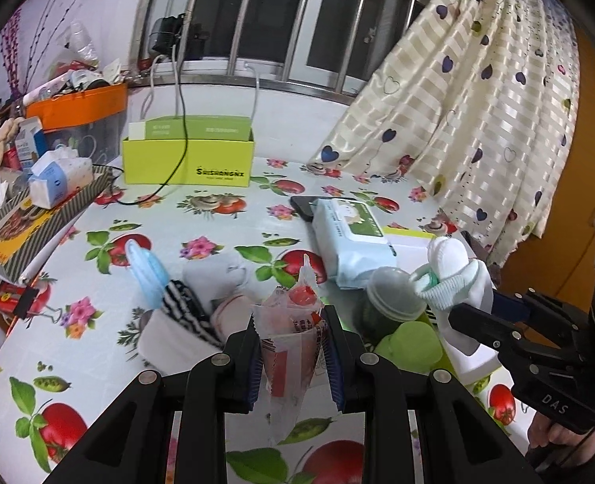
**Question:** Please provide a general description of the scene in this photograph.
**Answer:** Black gripper jaws hold a clear wrapper with red markings above a cluttered table. Behind it are a yellow-green box, a pale blue pack, rolled fabric items and containers, while another black robotic arm on the right holds a white cloth item. A barred window and a patterned curtain are visible in the background.

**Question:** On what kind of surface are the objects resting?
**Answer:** The objects rest on a table covered with a white cloth printed with fruit and flowers.

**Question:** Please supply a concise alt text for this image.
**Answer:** Black robotic grippers handle household items at a cluttered table beside a curtained window.

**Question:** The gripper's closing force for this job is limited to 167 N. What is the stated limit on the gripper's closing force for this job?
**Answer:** 167 N

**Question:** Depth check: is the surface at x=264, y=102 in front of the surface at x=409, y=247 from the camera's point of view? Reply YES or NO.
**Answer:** NO

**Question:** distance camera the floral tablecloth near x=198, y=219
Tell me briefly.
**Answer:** 35.9 centimetres, roughly.

